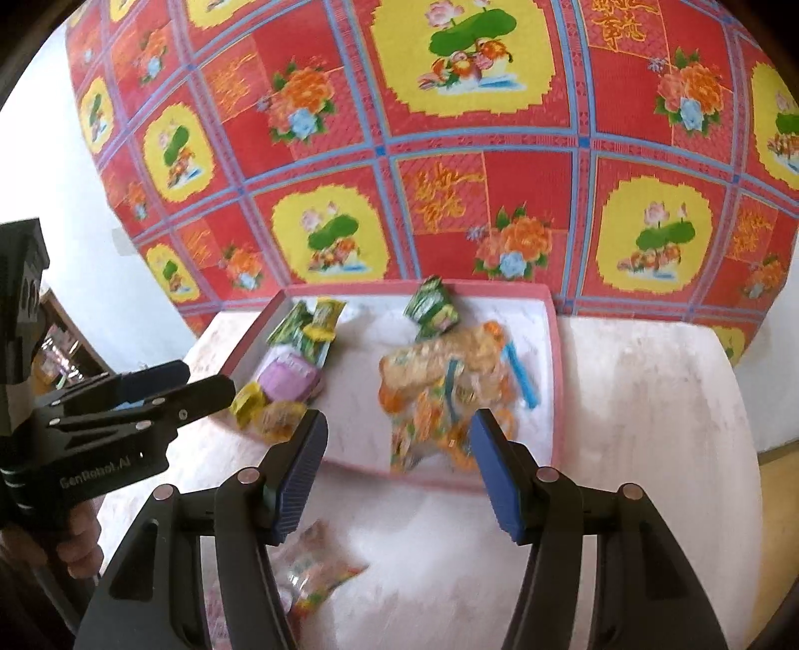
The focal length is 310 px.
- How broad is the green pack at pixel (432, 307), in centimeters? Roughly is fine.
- 4 centimeters
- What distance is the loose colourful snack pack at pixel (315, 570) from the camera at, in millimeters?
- 148 millimeters
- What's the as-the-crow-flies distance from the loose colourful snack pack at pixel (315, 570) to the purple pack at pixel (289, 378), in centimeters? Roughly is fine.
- 16 centimeters
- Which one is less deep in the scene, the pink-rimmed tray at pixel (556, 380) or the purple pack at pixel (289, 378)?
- the pink-rimmed tray
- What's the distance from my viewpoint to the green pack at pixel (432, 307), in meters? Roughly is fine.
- 0.24 meters
